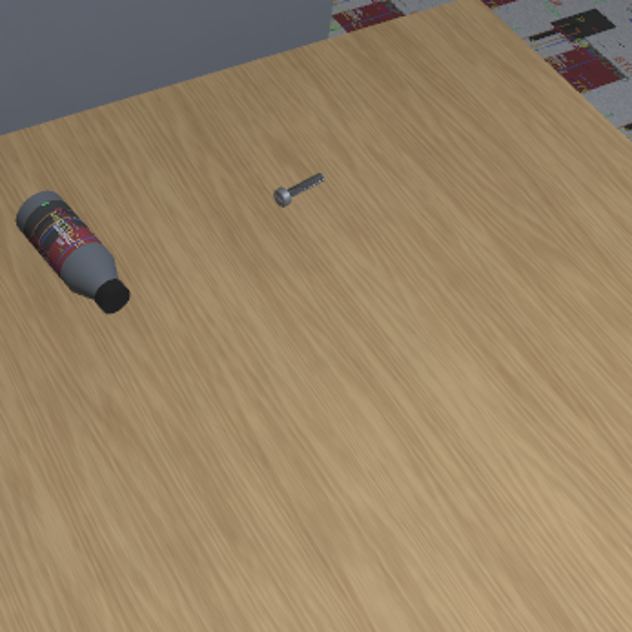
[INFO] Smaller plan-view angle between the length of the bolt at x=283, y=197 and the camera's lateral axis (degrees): 40
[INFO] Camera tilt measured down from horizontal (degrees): 50
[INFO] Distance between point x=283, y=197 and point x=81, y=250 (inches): 8.6
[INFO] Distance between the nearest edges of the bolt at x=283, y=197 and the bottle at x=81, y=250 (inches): 7.3
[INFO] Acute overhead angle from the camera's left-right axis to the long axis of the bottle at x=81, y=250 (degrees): 51
